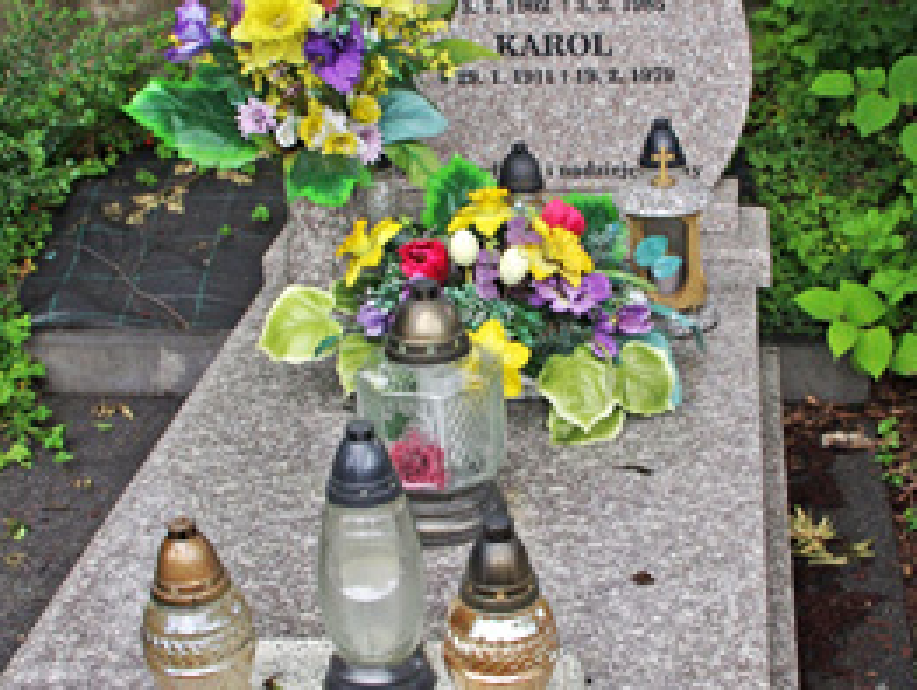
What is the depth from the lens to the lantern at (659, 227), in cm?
273.1
